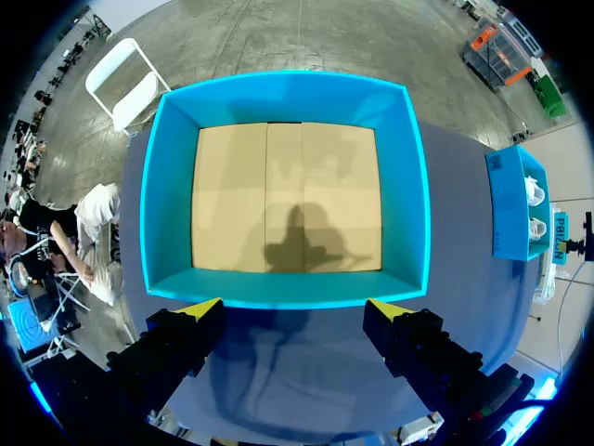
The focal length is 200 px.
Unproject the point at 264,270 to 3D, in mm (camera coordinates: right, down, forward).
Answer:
(-55, 76, 337)

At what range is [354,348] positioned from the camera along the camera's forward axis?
1.127ft

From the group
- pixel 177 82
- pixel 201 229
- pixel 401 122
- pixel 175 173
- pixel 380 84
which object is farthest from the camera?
pixel 177 82

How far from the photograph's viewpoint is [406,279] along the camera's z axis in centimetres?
24.9

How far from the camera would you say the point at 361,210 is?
34.0cm

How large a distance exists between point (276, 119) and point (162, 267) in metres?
0.319

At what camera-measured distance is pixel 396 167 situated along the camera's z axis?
272 mm

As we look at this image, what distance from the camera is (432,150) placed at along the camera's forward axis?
1.126ft

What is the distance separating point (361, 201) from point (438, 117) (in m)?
1.599

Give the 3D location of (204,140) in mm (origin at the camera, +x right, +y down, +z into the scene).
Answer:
(-181, -173, 335)

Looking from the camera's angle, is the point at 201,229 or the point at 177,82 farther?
the point at 177,82

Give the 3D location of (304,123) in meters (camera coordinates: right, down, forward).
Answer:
(0.018, -0.199, 0.337)

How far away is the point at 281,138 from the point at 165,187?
0.722ft

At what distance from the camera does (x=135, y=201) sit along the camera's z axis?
0.337m

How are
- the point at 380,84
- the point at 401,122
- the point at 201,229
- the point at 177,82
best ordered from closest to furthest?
the point at 380,84 < the point at 401,122 < the point at 201,229 < the point at 177,82

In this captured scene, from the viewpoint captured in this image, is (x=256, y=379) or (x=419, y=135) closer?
(x=419, y=135)

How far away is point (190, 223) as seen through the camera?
336 mm

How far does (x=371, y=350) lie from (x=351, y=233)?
26.6 centimetres

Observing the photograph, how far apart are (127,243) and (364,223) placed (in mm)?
524

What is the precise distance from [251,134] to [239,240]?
20.0cm

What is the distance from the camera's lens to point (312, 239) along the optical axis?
33.9 cm

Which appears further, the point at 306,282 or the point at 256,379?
the point at 256,379

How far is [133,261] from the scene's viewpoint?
0.338 m
